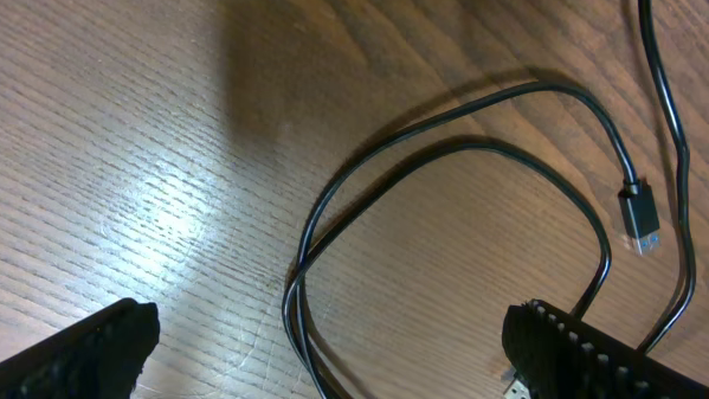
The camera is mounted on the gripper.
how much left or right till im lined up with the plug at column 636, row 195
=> Right 16.0 centimeters.
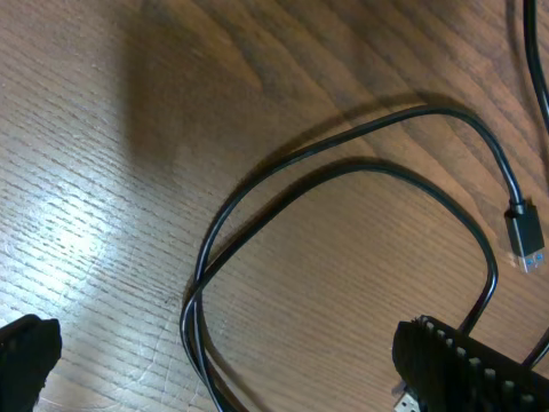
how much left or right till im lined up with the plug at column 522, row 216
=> Right 16.1 centimeters.
